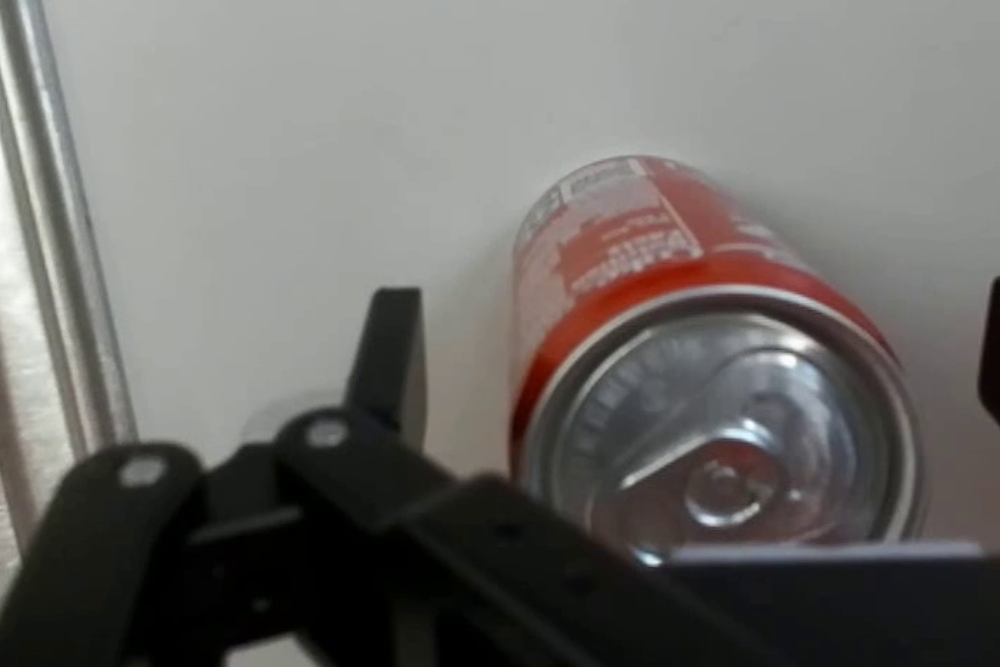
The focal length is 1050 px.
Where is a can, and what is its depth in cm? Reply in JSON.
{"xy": [710, 406], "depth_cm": 13.9}
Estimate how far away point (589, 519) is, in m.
0.14
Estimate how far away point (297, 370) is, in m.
0.25
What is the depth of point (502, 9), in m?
0.23
